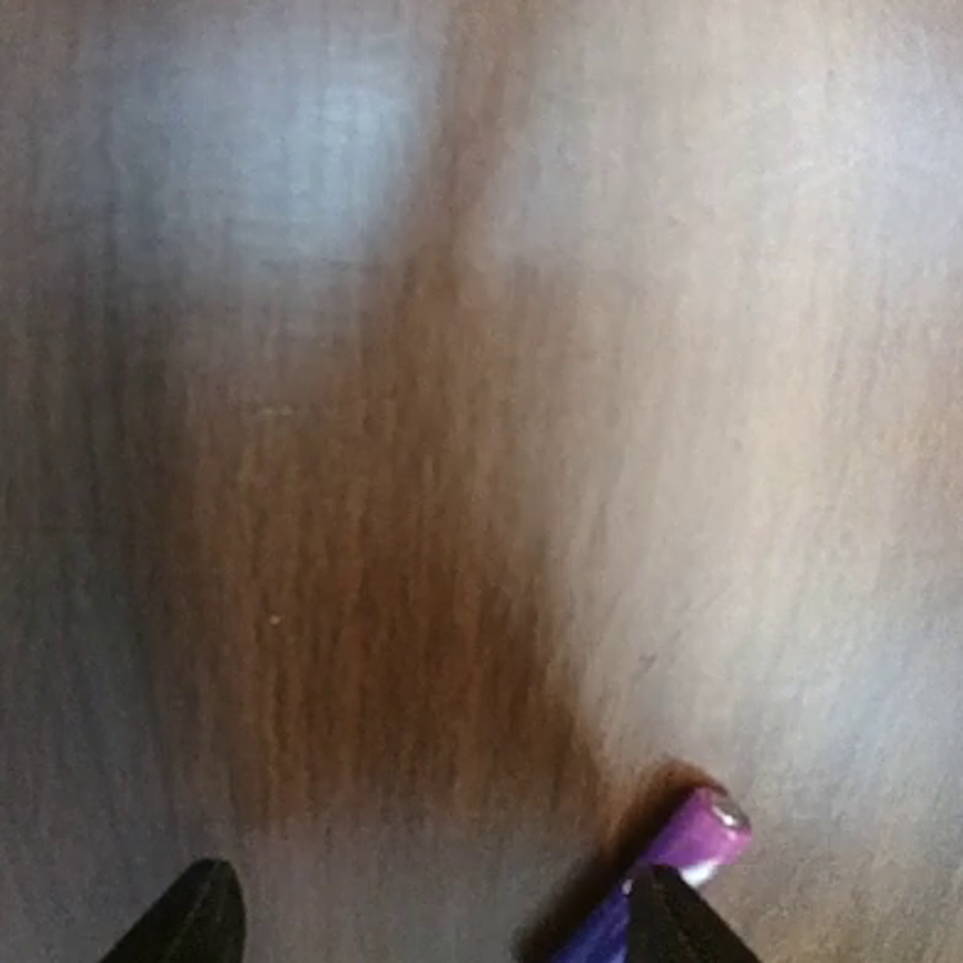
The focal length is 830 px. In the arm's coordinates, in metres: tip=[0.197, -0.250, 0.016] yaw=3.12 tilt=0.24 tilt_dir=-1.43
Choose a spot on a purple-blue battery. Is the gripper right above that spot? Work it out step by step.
Purple-blue battery: at (706, 834)
Spot straight below the gripper: (436, 843)
Error right in the image ≈ 0.037 m
Error up in the image ≈ 0.003 m
Image right, in the arm's axes = (cos(yaw), sin(yaw)) = (cos(3.12), sin(3.12)) = (-1.000, 0.022)
Image up, in the arm's axes = (-sin(yaw), cos(yaw)) = (-0.022, -1.000)
Move = error right × image right + error up × image up = 0.037 × (-1.000, 0.022) + 0.003 × (-0.022, -1.000) = (-0.037, -0.002) m
New position = tip + move = (0.197, -0.250) + (-0.037, -0.002) = (0.160, -0.252) m
Distance to move = √((-0.037)² + (-0.002)²) = 0.037 m
Lined up (within 0.02 m)? 0.037 ≥ 0.02, so no
